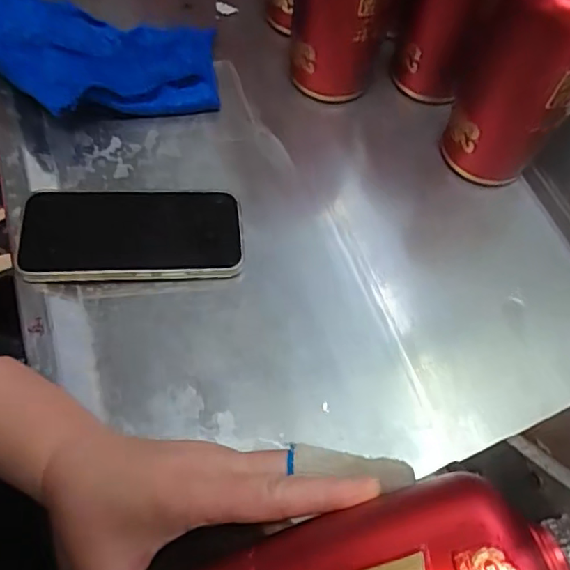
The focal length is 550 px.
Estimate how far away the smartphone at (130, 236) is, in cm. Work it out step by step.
Edges: (19, 236), (242, 236)
Physical size parallel to the image plane ≈ 16.5 cm
Size in pixels = 242 - 19 = 223 px
Distance from the camera = focal length * physical size / size in pixels = 550 * 16.5 / 223 = 40.7 cm
